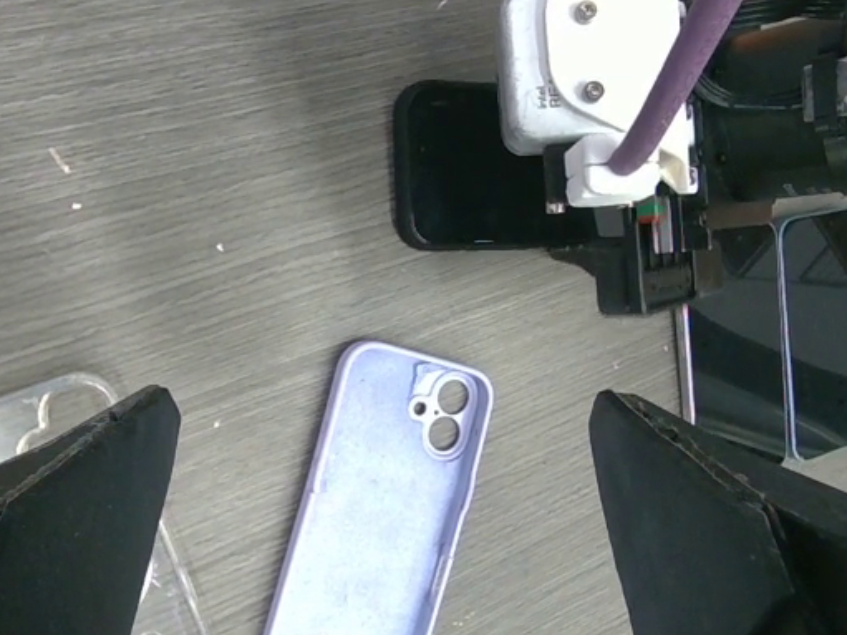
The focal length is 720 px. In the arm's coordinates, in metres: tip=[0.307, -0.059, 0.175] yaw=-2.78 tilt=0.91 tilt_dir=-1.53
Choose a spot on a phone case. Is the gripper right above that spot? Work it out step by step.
Phone case: at (390, 484)
Going straight down, the gripper lands at: (250, 349)
Gap right in the picture ≈ 0.063 m
Gap up in the picture ≈ -0.063 m
Picture right, in the arm's axes = (cos(yaw), sin(yaw)) = (cos(-2.78), sin(-2.78)) = (-0.935, -0.354)
Picture up, in the arm's axes = (-sin(yaw), cos(yaw)) = (0.354, -0.935)
Move = gap right × picture right + gap up × picture up = 0.063 × (-0.935, -0.354) + (-0.063) × (0.354, -0.935) = (-0.081, 0.037) m
Target = tip + move = (0.307, -0.059) + (-0.081, 0.037) = (0.226, -0.022) m
Distance to move = √((-0.081)² + 0.037²) = 0.089 m
Lined up (within 0.02 m)? 0.089 ≥ 0.02, so no
